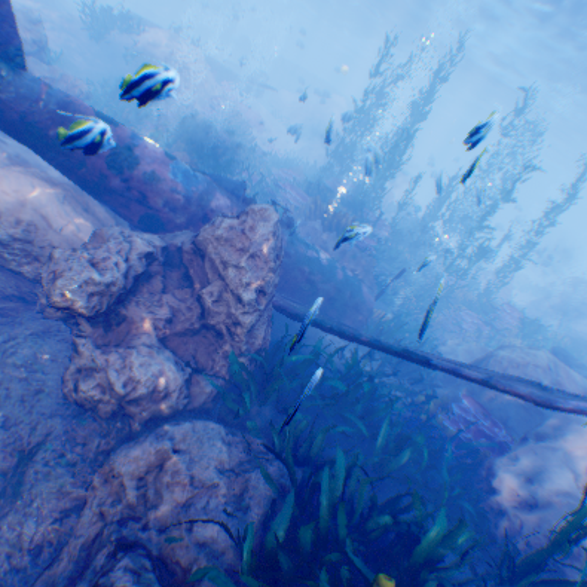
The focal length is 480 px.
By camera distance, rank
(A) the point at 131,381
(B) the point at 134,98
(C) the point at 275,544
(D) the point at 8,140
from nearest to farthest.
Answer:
1. (B) the point at 134,98
2. (C) the point at 275,544
3. (A) the point at 131,381
4. (D) the point at 8,140

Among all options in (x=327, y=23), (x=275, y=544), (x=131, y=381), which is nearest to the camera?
(x=275, y=544)

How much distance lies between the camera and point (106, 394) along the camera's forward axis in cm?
572

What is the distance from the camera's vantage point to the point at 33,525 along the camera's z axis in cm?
552

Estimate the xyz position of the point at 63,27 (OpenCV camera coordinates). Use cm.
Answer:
(-959, -1102, 1882)

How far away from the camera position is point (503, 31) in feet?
93.8

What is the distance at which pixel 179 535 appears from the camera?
4.56 metres

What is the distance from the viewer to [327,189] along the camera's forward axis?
18.5 metres

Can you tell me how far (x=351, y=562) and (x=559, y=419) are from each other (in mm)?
5472

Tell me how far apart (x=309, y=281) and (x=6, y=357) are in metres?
5.96

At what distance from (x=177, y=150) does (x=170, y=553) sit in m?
14.0

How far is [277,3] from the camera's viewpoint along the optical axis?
61.1 meters

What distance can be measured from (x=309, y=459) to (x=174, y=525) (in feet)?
5.77

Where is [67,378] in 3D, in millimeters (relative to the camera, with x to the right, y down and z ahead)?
(-2903, 1082, 5856)

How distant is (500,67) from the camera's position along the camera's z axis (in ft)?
116

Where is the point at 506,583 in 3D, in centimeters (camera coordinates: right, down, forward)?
(214, 296, 510)

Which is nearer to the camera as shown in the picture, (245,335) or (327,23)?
(245,335)

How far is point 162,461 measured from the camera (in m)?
5.11

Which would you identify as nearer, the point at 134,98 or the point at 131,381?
the point at 134,98

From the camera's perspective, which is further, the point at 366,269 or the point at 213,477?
the point at 366,269

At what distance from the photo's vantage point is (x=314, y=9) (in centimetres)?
5182

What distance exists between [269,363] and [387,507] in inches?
117

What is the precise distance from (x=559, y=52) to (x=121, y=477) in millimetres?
31287
